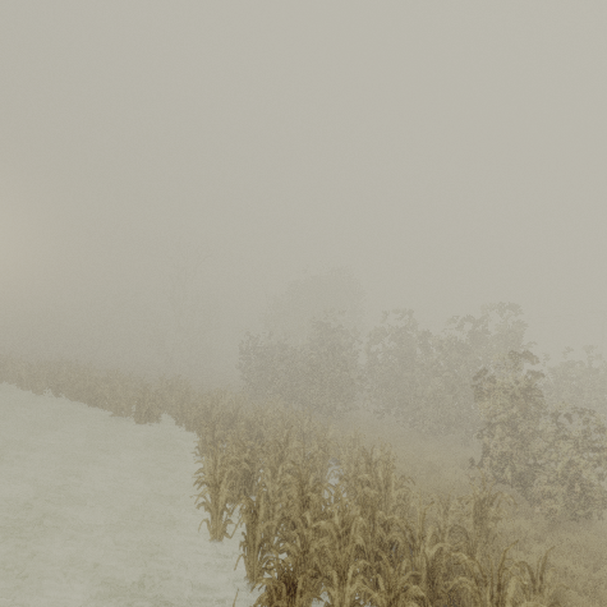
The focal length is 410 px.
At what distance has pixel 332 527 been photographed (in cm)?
628

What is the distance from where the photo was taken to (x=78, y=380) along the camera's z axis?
23.0m

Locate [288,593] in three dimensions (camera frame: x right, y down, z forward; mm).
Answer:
(-183, 3748, 5094)

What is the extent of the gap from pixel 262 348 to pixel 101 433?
44.9 ft

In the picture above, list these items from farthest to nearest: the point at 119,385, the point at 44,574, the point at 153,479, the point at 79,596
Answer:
the point at 119,385, the point at 153,479, the point at 44,574, the point at 79,596

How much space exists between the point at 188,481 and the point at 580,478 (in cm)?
1095

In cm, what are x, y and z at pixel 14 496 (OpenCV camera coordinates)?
(-740, 505, 1072)

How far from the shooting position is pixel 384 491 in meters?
8.11

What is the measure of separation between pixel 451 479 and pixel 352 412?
554 inches

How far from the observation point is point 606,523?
10.4m

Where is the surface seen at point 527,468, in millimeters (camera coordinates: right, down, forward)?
(6155, 4589, 10720)

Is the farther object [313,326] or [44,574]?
[313,326]

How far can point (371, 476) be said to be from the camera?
807cm

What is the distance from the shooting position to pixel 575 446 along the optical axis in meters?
9.60

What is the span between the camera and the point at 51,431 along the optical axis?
1792 cm

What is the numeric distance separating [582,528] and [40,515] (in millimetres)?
13391

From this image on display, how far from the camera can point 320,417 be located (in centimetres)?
2412

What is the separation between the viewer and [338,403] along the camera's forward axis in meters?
22.5

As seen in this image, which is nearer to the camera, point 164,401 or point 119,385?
point 164,401

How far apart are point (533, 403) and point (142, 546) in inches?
431

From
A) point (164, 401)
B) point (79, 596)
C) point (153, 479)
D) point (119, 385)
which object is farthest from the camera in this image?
point (119, 385)

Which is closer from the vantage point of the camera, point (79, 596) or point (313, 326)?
point (79, 596)
